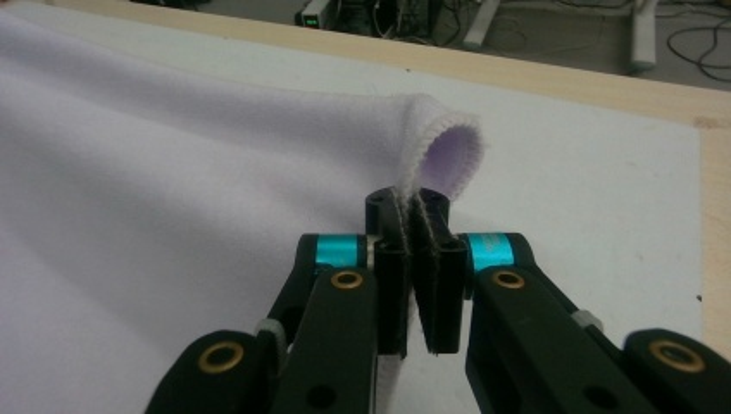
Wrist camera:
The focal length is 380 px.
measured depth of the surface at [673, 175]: 0.21 metres
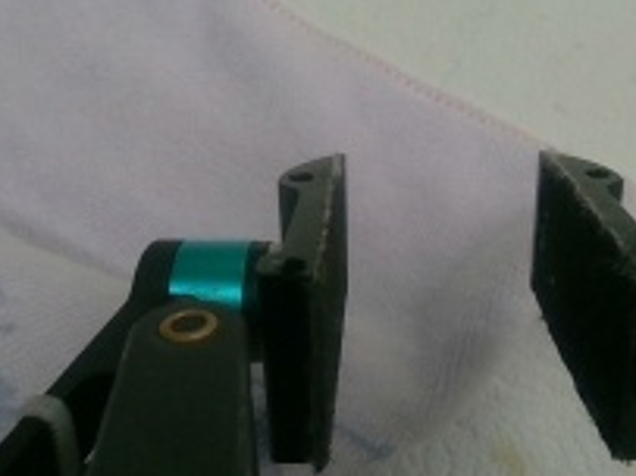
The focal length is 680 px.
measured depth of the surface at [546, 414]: 0.13 metres
